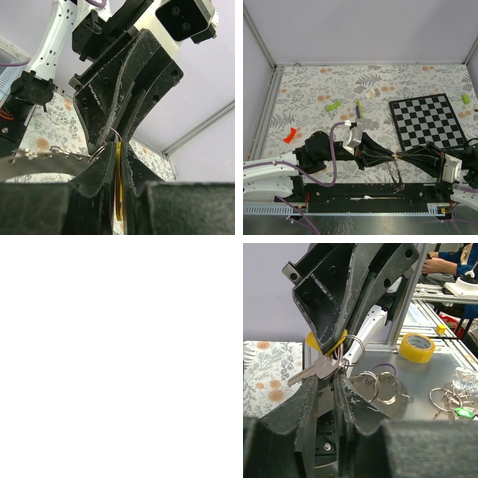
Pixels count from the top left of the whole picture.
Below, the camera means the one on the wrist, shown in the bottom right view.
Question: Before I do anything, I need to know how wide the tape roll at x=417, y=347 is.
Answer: About 10 centimetres, judging by the image.

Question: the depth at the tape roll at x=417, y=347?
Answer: It's roughly 74 centimetres from the lens.

